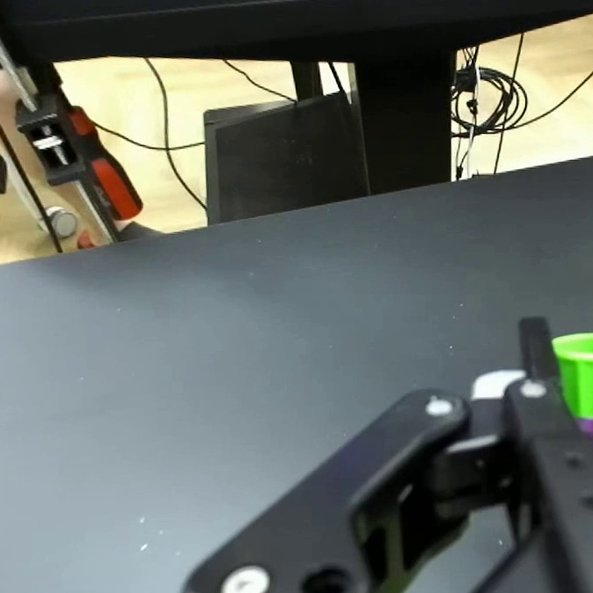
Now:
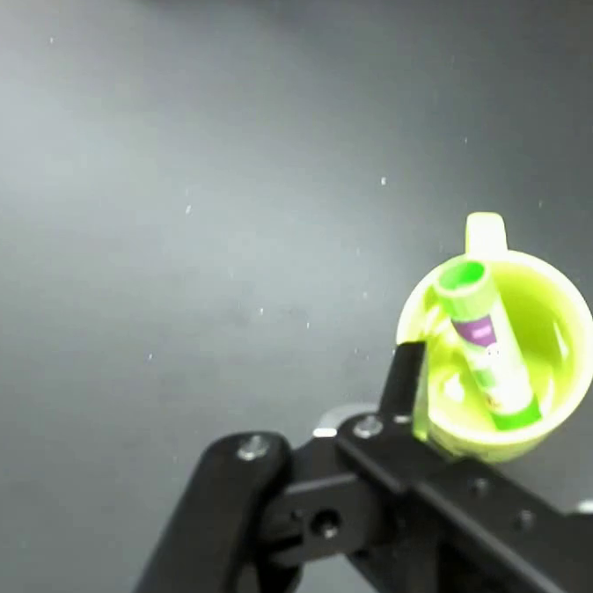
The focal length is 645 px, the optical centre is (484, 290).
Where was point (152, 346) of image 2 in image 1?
out of view
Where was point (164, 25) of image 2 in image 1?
[117, 316]
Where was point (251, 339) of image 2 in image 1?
out of view
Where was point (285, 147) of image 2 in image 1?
[278, 439]
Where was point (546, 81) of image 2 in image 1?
[575, 316]
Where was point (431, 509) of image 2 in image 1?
on the gripper
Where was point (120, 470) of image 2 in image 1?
out of view
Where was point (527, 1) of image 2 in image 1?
[529, 240]
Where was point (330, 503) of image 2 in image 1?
on the gripper
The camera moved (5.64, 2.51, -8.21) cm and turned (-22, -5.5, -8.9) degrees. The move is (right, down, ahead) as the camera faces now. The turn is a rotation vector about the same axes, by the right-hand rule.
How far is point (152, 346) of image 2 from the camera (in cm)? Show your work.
Match in image 1: out of view, so can't triangulate
Depth ≈ 36.7 cm
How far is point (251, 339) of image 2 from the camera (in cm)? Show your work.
Match in image 1: out of view, so can't triangulate
Depth ≈ 37.1 cm
